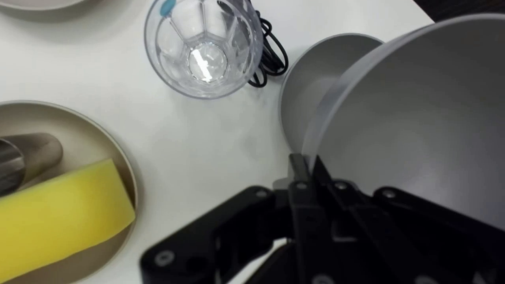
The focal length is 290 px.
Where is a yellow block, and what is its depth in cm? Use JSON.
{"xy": [64, 215], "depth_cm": 25.2}
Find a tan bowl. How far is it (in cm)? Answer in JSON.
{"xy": [28, 116], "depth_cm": 33.7}
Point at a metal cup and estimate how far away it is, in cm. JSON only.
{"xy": [30, 151], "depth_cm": 29.4}
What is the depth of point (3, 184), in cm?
28.3
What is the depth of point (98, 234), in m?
0.264
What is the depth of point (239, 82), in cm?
25.5
